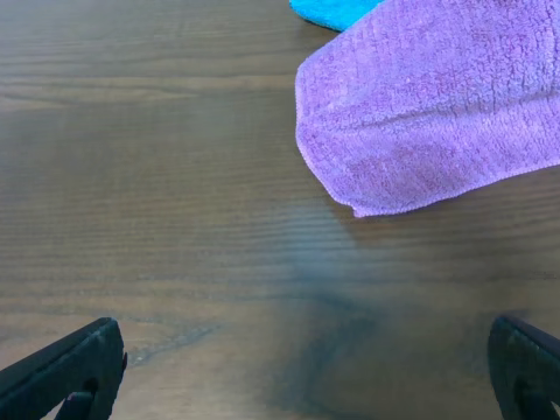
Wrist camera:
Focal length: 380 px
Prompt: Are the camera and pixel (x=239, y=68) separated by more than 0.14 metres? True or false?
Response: true

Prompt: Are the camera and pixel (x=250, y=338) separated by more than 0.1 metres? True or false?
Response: true

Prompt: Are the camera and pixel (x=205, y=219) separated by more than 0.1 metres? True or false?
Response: true

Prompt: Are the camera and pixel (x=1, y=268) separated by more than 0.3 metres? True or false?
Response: false

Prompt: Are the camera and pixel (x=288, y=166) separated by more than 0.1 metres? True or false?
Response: true

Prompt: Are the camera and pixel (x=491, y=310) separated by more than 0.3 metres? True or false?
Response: false

